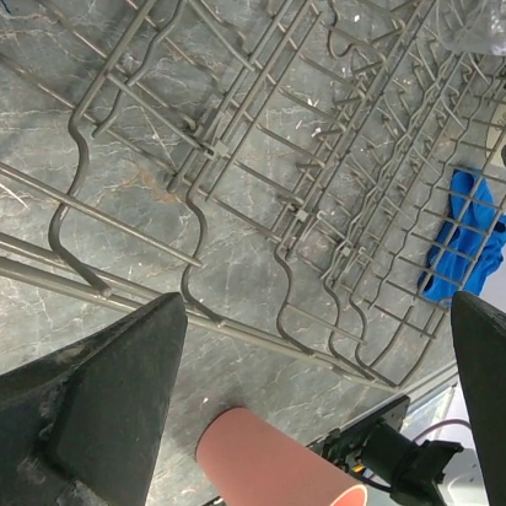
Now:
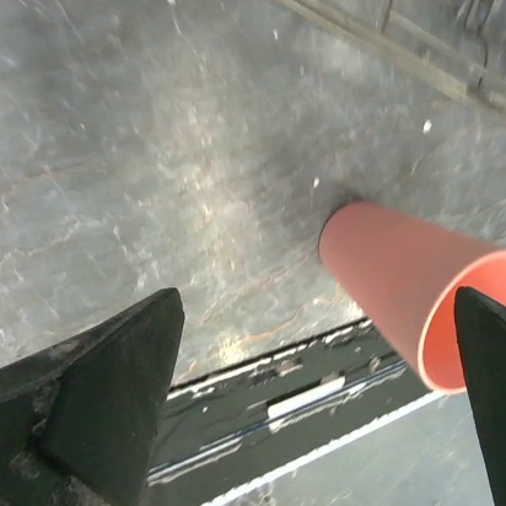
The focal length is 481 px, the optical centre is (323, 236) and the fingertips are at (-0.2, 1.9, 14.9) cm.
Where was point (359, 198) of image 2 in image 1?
[235, 405]
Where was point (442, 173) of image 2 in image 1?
[296, 376]
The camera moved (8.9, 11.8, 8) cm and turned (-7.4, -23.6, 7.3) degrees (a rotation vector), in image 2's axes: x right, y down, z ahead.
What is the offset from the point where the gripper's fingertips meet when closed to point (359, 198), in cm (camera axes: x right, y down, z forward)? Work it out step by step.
Match in image 1: (235, 405)
Lens distortion: small
Corrected for the turn = (235, 405) rotated by (7.4, 23.6, -7.3) degrees = (454, 337)
Disparity in y = 337 - 198 = 139 px
Pixels from centre = 337 - 236 = 101 px
Depth = (focal length · move down - pixels from centre · move ahead) / disparity = (481 · 11.8 - 101 · 8) / 139 = (5675.8 - 808) / 139 = 4867.8 / 139 = 35.0 cm
Right of the camera = (x - centre x) · depth / focal length = (359 - 323) · 35.0 / 481 = 2.6 cm
Down from the camera = (y - centre y) · depth / focal length = (198 - 236) · 35.0 / 481 = -2.8 cm
From the fingertips = (right, down, depth) - fingertips = (2.6, -2.8, 35.0) - (-0.2, 1.9, 14.9) = (2.8, -4.7, 20.1) cm
Would closing now pinch that exact spot? no
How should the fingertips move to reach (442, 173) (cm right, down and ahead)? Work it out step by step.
Match in image 1: (296, 376)
Lens distortion: small
Corrected for the turn = (296, 376) rotated by (7.4, 23.6, -7.3) degrees = (515, 307)
Disparity in y = 307 - 173 = 134 px
Pixels from centre = 307 - 236 = 71 px
Depth = (focal length · move down - pixels from centre · move ahead) / disparity = (481 · 11.8 - 71 · 8) / 134 = (5675.8 - 568) / 134 = 5107.8 / 134 = 38.1 cm
Right of the camera = (x - centre x) · depth / focal length = (442 - 323) · 38.1 / 481 = 9.4 cm
Down from the camera = (y - centre y) · depth / focal length = (173 - 236) · 38.1 / 481 = -5.0 cm
From the fingertips = (right, down, depth) - fingertips = (9.4, -5.0, 38.1) - (-0.2, 1.9, 14.9) = (9.6, -6.9, 23.2) cm
Would closing now pinch that exact spot? no
